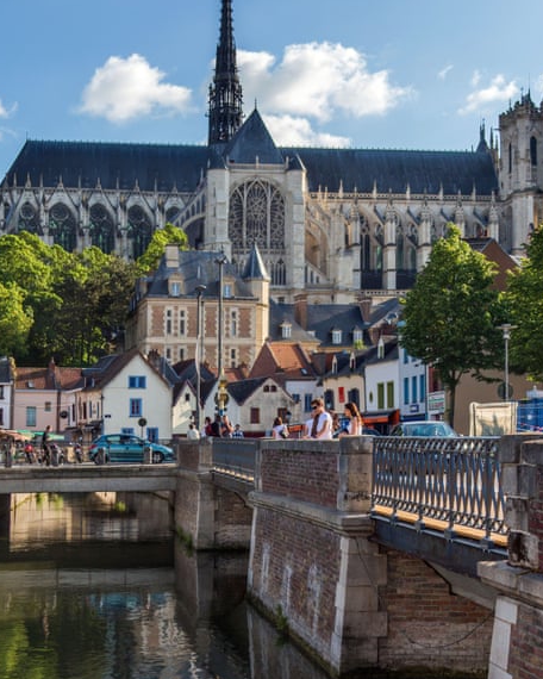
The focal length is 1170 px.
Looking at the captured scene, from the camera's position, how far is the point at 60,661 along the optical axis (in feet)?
66.6

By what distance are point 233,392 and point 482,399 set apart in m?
19.7

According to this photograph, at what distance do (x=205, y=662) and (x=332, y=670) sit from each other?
166 inches

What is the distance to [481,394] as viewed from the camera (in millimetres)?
54194

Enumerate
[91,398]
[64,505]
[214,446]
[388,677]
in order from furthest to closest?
1. [91,398]
2. [64,505]
3. [214,446]
4. [388,677]

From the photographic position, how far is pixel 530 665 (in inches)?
379

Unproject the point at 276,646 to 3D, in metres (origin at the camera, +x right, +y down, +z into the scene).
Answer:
(0.09, 5.32, 20.23)

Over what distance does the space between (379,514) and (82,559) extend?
20.3 meters

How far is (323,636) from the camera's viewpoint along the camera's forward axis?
1744 cm

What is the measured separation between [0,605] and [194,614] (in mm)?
4544

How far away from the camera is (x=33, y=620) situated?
24454 mm

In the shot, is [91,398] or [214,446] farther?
[91,398]

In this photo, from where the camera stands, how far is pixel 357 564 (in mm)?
16069

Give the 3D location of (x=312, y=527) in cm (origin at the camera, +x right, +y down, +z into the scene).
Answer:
(66, 302, 1878)

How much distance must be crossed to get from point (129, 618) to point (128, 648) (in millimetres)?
3252

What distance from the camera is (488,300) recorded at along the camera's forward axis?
49.6 meters

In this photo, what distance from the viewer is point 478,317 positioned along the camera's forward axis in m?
48.9

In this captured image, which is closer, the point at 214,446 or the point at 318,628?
the point at 318,628

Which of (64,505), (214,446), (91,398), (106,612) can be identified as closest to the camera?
(106,612)

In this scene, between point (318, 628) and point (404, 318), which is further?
point (404, 318)

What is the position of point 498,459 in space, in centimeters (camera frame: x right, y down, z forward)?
(220, 116, 1128)

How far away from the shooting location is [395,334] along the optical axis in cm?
6533

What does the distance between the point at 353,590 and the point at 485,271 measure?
3610 centimetres
